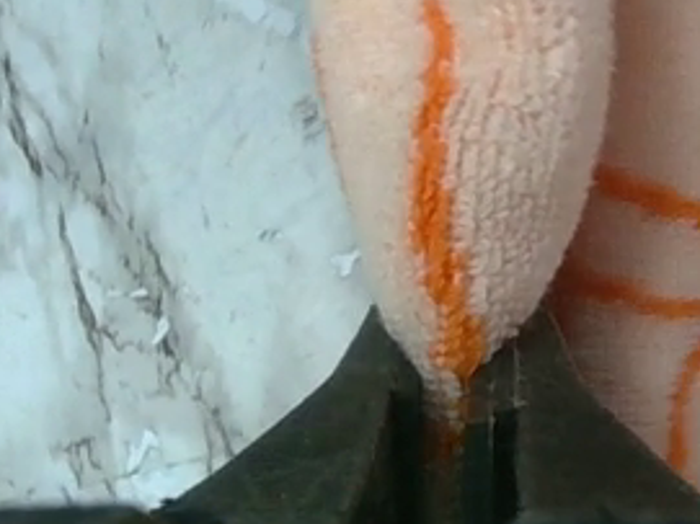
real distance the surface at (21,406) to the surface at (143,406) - 38 millimetres
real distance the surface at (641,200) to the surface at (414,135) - 53 millimetres
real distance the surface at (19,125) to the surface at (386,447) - 198 millimetres
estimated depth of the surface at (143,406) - 249 millimetres
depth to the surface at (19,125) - 270 millimetres
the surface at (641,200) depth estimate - 155 millimetres
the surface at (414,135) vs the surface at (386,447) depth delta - 20 millimetres
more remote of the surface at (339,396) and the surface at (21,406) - the surface at (21,406)
